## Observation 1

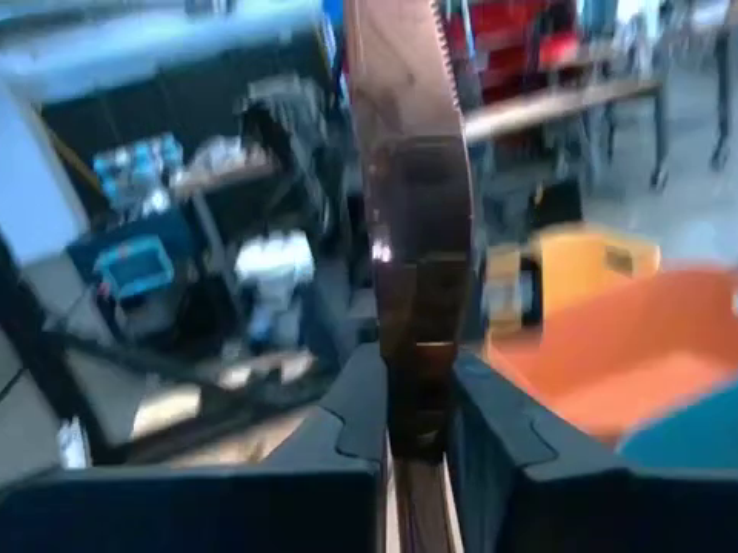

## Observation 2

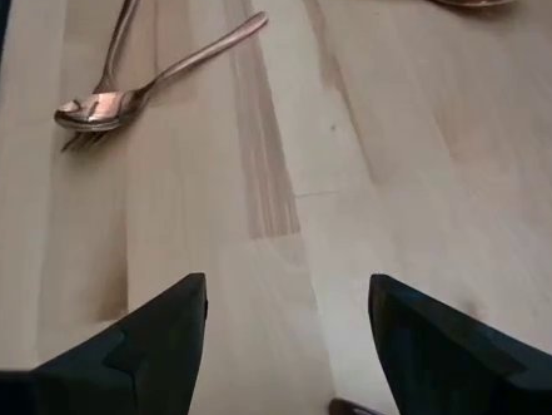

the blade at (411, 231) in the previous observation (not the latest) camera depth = 8 cm
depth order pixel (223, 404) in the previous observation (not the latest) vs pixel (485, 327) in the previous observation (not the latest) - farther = pixel (223, 404) in the previous observation (not the latest)
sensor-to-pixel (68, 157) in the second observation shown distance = 24 cm
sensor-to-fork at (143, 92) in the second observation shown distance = 26 cm
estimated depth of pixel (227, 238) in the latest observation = 21 cm
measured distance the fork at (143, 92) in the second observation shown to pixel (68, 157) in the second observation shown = 6 cm
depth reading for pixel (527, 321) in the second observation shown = 20 cm
